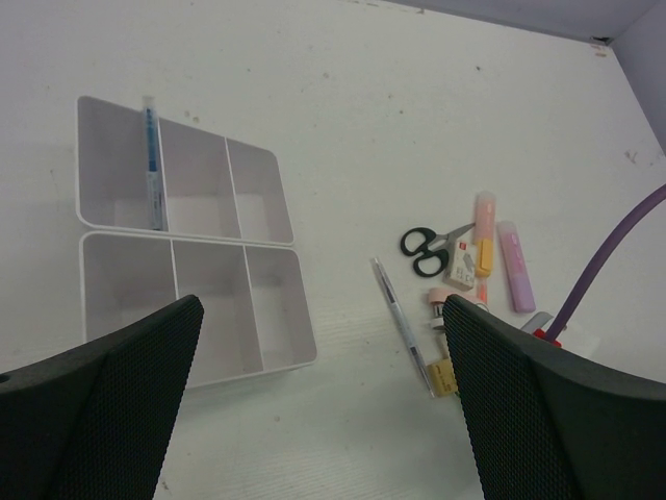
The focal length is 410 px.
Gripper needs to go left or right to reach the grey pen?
Easy: right.
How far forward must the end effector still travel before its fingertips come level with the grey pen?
Roughly 0.179 m.
